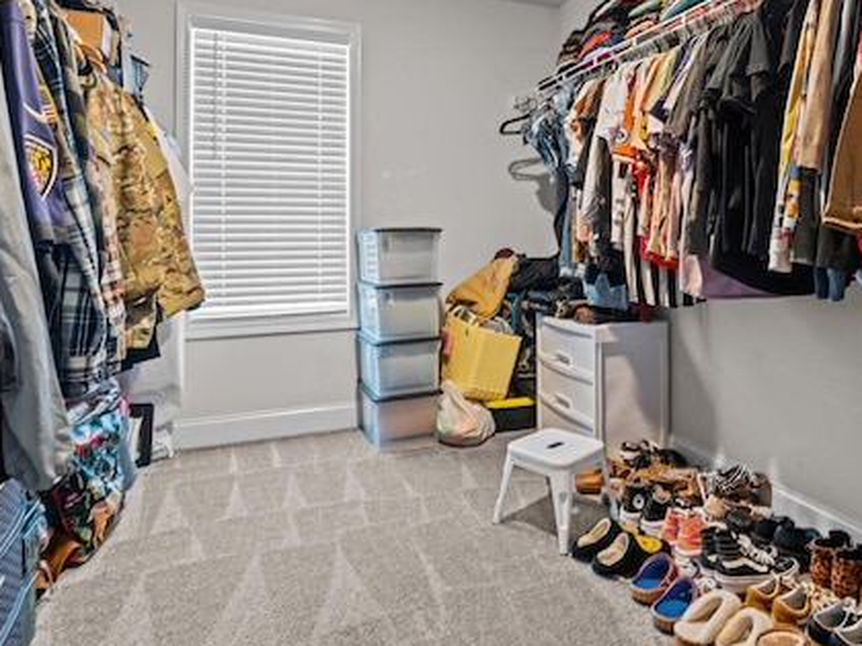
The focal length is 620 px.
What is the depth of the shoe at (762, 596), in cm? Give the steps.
Edge pixels: (780, 575), (757, 609)
True span parallel to the image plane ≈ 10.6 cm
Apparent span = √((780 − 757)² + (609 − 575)²) = 41 px
Distance = focal length × true span / apparent span = 620 × 10.6 / 41 = 160.3 cm
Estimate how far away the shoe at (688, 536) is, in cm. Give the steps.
Edge pixels: (692, 510), (686, 557)
True span parallel to the image plane ≈ 14.9 cm
Apparent span = √((692 − 686)² + (557 − 510)²) = 47 px
Distance = focal length × true span / apparent span = 620 × 14.9 / 47 = 196.6 cm
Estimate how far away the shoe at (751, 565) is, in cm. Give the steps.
Edge pixels: (715, 565), (798, 565)
True span parallel to the image plane ≈ 23.7 cm
Apparent span = 798 − 715 = 83 px
Distance = focal length × true span / apparent span = 620 × 23.7 / 83 = 177.0 cm
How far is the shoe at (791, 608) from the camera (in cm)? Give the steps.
Edge pixels: (771, 606), (812, 606)
True span parallel to the image plane ≈ 10.2 cm
Apparent span = 812 − 771 = 41 px
Distance = focal length × true span / apparent span = 620 × 10.2 / 41 = 154.2 cm
